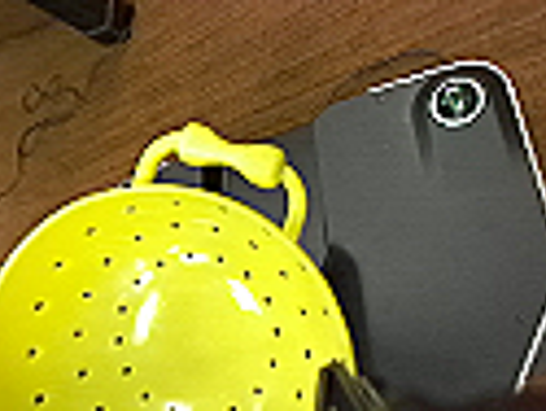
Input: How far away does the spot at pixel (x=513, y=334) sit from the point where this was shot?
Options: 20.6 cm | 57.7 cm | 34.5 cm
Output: 34.5 cm
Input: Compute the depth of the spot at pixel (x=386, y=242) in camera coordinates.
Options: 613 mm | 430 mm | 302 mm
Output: 430 mm
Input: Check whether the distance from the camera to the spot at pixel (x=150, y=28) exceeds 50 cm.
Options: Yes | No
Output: Yes
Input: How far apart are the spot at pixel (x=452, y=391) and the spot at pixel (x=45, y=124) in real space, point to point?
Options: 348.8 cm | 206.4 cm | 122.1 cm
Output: 122.1 cm
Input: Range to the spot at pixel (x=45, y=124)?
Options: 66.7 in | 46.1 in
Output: 46.1 in
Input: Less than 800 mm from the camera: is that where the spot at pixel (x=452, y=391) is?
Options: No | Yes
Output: Yes
